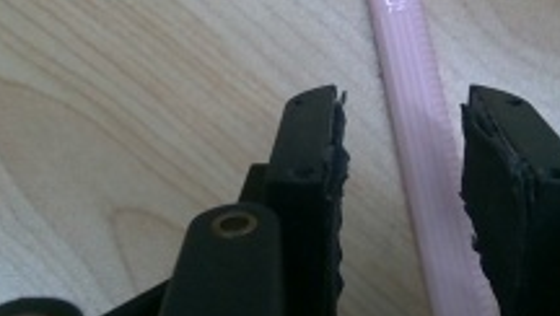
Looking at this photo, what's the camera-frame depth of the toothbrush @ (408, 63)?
132 mm

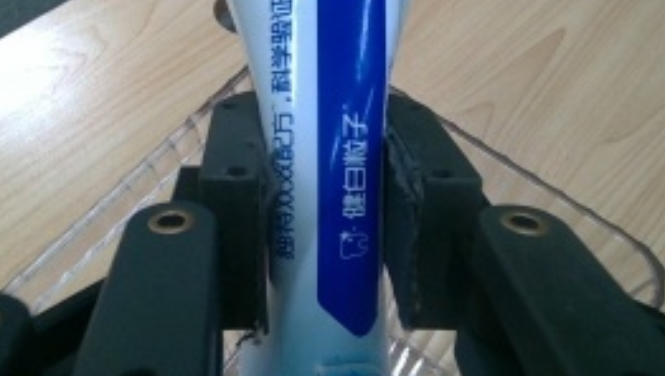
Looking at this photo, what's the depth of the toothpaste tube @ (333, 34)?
87 mm

